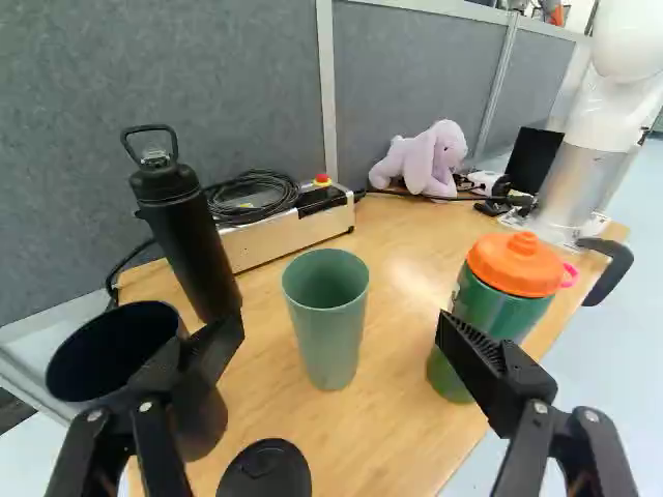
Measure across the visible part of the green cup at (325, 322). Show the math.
Actual size ≈ 17.3 cm
Opposite edges: (325, 249), (325, 389)
Apparent size = 389 - 249 = 140 px
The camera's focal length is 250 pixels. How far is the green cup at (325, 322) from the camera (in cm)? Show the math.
Depth = focal length × actual size / apparent size = 250 × 17.3 / 140 = 30.9 cm
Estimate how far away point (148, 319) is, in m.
0.230
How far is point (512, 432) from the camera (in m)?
0.104
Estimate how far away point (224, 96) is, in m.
0.503
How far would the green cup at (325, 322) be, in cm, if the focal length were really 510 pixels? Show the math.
Depth = focal length × actual size / apparent size = 510 × 17.3 / 140 = 63.0 cm
